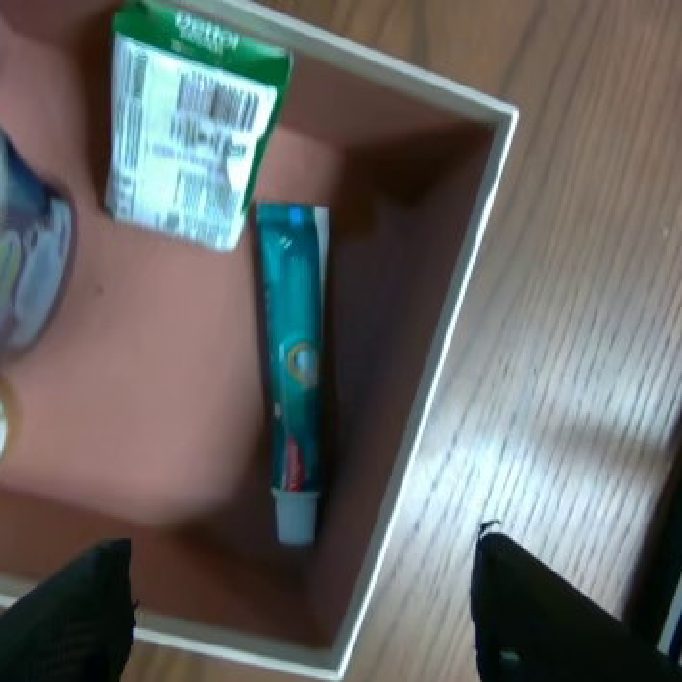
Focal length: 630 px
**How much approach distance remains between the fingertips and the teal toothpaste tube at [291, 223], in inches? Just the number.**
7.8

